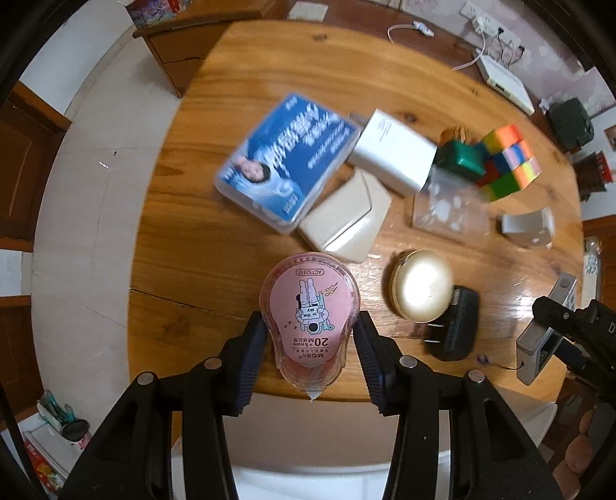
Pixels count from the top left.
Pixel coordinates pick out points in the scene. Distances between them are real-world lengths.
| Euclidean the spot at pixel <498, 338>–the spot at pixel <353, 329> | 20.2 cm |
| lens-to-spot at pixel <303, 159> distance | 14.1 cm |
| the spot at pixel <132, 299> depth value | 15.7 cm |
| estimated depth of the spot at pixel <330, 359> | 10.5 cm |
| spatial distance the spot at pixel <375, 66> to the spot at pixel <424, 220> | 17.6 cm |
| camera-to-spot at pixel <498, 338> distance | 18.3 cm |
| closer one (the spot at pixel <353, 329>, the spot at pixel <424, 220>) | the spot at pixel <353, 329> |
